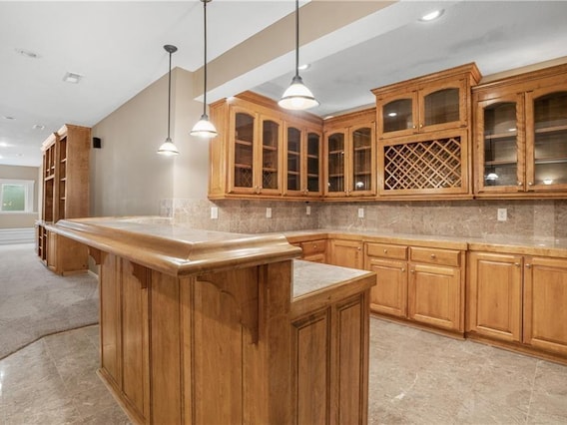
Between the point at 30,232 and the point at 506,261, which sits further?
the point at 30,232

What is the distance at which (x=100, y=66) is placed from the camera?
3.18 m

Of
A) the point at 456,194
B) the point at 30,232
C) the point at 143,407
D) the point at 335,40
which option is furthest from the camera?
the point at 30,232

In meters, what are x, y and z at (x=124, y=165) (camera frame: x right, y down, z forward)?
(-2.16, -0.64, 4.21)

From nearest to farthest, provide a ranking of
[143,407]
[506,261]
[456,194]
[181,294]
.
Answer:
[181,294], [143,407], [506,261], [456,194]

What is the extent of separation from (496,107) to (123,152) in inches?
175

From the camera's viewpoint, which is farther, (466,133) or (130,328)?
(466,133)

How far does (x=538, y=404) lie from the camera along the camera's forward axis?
186 centimetres

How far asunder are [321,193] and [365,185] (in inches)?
25.4

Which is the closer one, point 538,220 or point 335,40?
point 335,40

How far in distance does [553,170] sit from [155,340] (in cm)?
331

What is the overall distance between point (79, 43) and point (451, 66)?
3.50 meters

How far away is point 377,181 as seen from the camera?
3.58 m

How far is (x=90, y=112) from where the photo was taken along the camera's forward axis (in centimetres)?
465

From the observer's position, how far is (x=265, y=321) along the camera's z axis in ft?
3.08

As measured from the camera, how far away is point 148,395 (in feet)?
5.14

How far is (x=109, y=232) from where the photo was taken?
3.83ft

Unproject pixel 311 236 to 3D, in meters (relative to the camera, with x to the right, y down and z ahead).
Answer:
(0.34, 0.29, 3.68)

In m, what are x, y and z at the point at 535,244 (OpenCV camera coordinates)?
(2.15, 0.28, 2.59)

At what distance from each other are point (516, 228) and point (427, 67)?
183cm

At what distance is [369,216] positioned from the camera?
13.6ft

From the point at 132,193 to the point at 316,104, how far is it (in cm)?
308

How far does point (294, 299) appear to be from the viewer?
1057 mm
